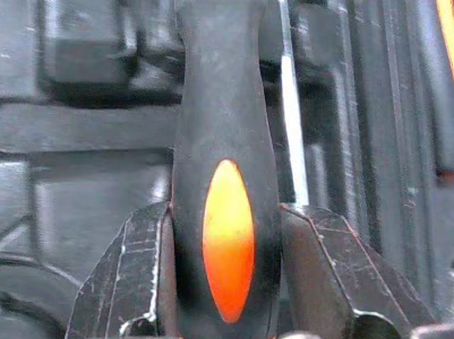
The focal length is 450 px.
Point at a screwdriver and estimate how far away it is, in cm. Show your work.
Pixel: (227, 174)
Opposite edges: (174, 152), (271, 147)
Span in pixels = √((271 - 174)² + (152 - 147)²) = 97 px
Physical span ≈ 2.0 cm
Depth = focal length · physical span / span in pixels = 450 · 2.0 / 97 = 9.3 cm
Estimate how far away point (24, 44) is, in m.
0.110
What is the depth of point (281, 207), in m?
0.095
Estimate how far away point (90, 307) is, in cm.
6.3
